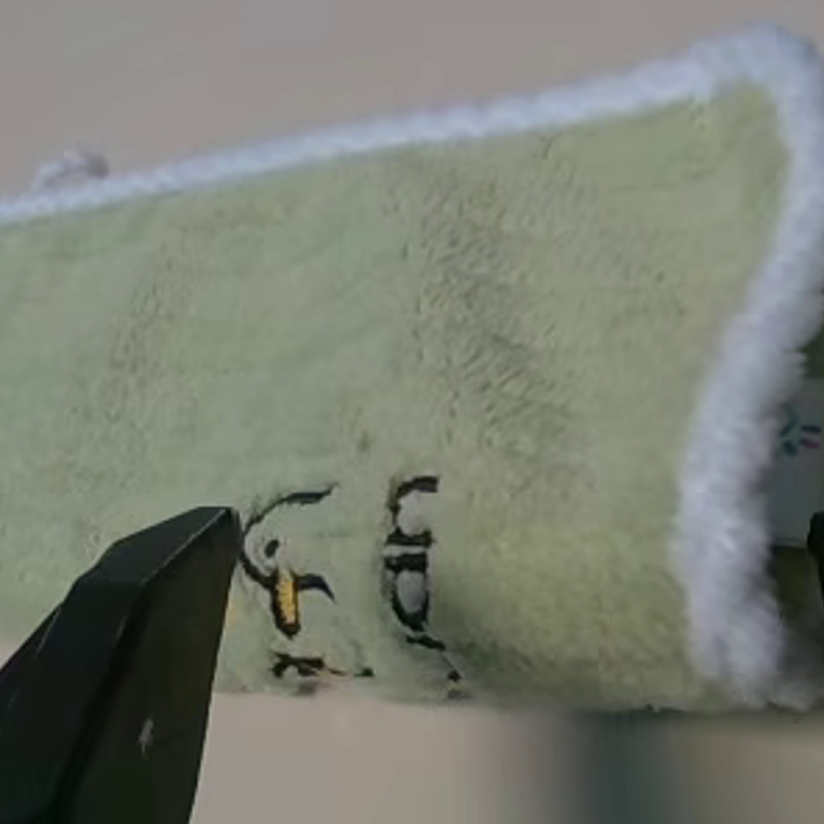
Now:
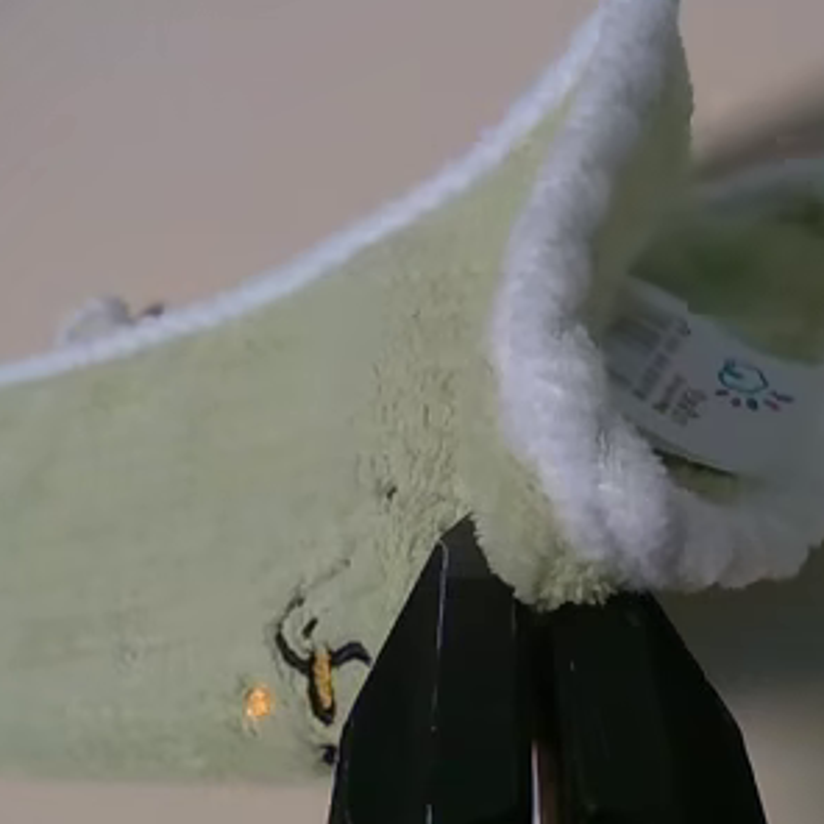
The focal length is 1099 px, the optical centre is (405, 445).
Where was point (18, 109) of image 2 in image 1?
out of view
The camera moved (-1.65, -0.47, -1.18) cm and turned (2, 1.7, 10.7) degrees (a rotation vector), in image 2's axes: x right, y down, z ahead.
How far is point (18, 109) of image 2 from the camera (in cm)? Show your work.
Same point in image 1: out of view, so can't triangulate
Depth ≈ 48.4 cm
